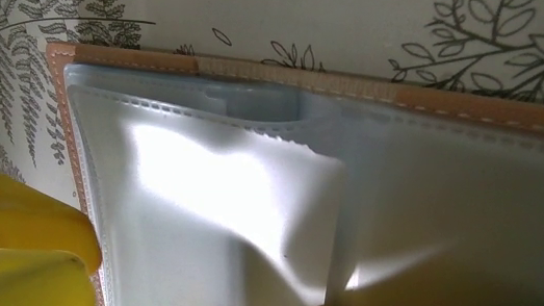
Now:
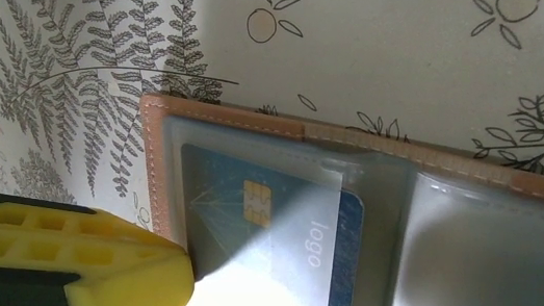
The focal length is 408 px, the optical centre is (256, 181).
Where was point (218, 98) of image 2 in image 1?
[138, 42]
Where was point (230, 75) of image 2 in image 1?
[146, 14]
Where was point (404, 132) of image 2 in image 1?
[318, 60]
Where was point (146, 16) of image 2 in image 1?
out of view
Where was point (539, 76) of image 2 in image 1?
out of view
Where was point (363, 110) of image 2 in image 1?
[276, 39]
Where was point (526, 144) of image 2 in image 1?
[445, 59]
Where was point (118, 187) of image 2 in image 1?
[56, 154]
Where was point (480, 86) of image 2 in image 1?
out of view
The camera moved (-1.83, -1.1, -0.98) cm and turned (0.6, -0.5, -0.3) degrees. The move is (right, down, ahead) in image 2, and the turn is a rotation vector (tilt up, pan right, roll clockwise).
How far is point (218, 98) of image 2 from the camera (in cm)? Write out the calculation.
Same point in image 1: (138, 42)
Lens distortion: small
With the camera's turn undone = (138, 42) rotated by (-0.6, 0.5, 0.3) degrees = (143, 46)
Parallax in x = 143 - 218 = -75 px
Pixels from centre = 143 - 256 = -113 px
Depth = (focal length × move right - pixels from centre × move ahead) / parallax = (408 × (-1.83) - (-113) × (-0.98)) / (-75) = (-746.64 - 110.74) / (-75) = -857.38 / (-75) = 11.4 cm
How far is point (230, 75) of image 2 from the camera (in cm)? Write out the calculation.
Same point in image 1: (146, 14)
Lens distortion: small
With the camera's turn undone = (146, 14) rotated by (-0.6, 0.5, 0.3) degrees = (151, 19)
Parallax in x = 151 - 230 = -79 px
Pixels from centre = 151 - 256 = -105 px
Depth = (focal length × move right - pixels from centre × move ahead) / parallax = (408 × (-1.83) - (-105) × (-0.98)) / (-79) = (-746.64 - 102.9) / (-79) = -849.54 / (-79) = 10.8 cm
